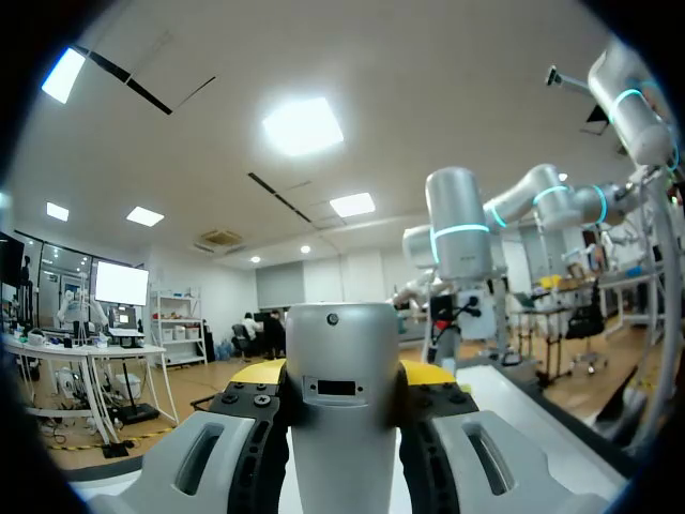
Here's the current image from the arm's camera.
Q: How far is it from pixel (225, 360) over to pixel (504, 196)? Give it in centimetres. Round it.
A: 552 cm
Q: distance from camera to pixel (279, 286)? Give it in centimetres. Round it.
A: Roughly 547 cm from the viewpoint.
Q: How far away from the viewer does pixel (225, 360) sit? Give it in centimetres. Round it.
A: Its depth is about 430 cm.
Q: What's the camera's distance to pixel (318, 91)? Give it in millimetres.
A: I'd estimate 1456 mm.
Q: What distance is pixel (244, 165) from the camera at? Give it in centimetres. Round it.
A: The camera is 221 cm from pixel (244, 165).
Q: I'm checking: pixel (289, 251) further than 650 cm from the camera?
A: nope
